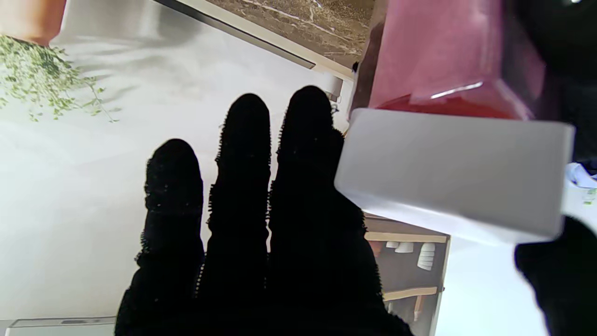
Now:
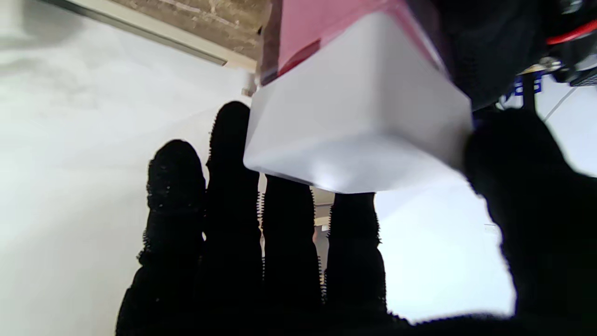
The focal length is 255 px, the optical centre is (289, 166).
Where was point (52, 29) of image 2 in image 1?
[178, 32]
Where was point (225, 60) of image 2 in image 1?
[313, 63]
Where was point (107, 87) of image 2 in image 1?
[211, 83]
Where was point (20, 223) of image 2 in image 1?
[135, 187]
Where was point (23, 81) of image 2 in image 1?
[152, 74]
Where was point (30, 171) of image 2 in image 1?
[147, 147]
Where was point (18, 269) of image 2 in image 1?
[128, 223]
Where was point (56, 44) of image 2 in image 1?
[179, 45]
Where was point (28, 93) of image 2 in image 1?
[154, 84]
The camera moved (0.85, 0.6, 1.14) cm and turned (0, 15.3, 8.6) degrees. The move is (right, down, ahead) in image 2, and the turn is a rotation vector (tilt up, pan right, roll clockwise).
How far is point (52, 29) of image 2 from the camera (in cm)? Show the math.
Same point in image 1: (178, 32)
Lens distortion: small
Without the rotation = (178, 32) rotated by (0, -15.3, -8.6) degrees = (60, 34)
Disparity in x = 60 - 52 = 8 px, too small to triangulate
Estimated depth ~ 43.1 cm
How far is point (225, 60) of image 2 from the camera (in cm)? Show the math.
Same point in image 1: (313, 63)
Lens distortion: small
Without the rotation = (313, 63) rotated by (0, -15.3, -8.6) degrees = (228, 64)
Disparity in y = 64 - 60 = 4 px, too small to triangulate
Estimated depth ~ 63.6 cm
